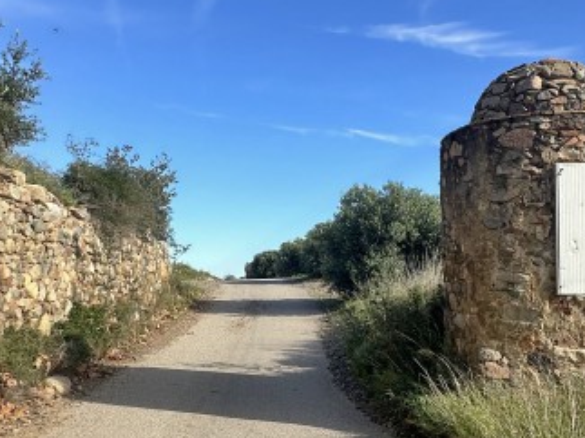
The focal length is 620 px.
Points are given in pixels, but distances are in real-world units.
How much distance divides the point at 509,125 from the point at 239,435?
4.34 meters

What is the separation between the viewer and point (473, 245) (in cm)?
701

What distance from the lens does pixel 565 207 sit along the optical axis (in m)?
6.48

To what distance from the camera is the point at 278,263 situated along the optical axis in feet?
152

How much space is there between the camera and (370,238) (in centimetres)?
1859

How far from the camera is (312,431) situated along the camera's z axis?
6.40m

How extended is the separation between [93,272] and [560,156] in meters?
8.06

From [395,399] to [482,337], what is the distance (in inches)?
48.6

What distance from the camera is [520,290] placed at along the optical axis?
21.5 ft

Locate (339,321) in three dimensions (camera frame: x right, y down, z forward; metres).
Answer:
(1.10, 2.44, 14.22)

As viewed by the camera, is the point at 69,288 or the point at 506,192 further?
the point at 69,288

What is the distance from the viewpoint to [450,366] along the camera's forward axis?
22.6ft

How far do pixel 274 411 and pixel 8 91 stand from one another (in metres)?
4.94

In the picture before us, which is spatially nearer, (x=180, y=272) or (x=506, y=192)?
(x=506, y=192)

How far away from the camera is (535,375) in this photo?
600 centimetres

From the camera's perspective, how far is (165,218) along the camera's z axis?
54.0ft

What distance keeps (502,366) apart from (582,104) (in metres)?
3.01

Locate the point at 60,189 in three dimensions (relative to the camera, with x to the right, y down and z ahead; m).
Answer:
(-3.88, -0.45, 10.46)

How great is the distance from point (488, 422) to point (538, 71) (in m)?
4.18

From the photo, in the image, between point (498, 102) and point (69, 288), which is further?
point (69, 288)

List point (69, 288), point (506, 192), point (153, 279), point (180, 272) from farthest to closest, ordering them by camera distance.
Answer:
point (180, 272) > point (153, 279) > point (69, 288) > point (506, 192)

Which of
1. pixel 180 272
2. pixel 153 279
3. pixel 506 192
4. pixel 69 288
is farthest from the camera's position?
pixel 180 272

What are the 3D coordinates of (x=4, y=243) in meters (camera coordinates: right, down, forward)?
(-3.55, 0.34, 7.64)
